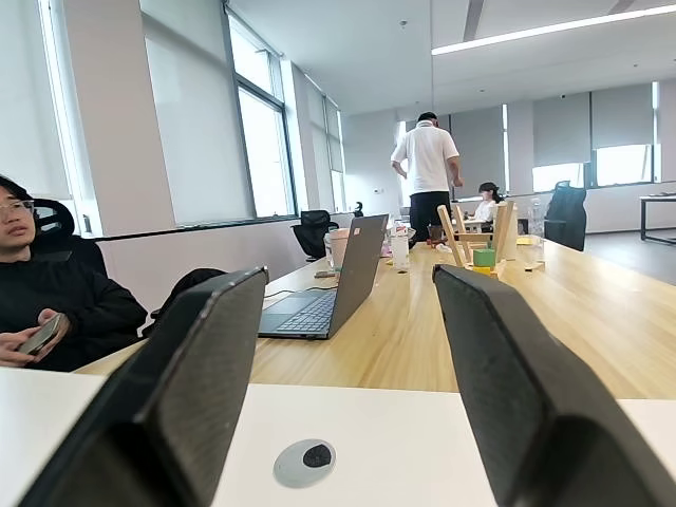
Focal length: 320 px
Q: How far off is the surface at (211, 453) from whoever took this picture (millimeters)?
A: About 68 mm from the camera.
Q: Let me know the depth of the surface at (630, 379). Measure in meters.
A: 0.356 m, roughly.
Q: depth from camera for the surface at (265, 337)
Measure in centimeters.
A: Roughly 61.7 cm from the viewpoint.
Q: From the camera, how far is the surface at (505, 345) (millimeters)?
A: Roughly 63 mm from the viewpoint.
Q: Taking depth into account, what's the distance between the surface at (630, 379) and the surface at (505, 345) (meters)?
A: 0.428 m
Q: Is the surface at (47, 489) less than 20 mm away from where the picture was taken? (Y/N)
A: N
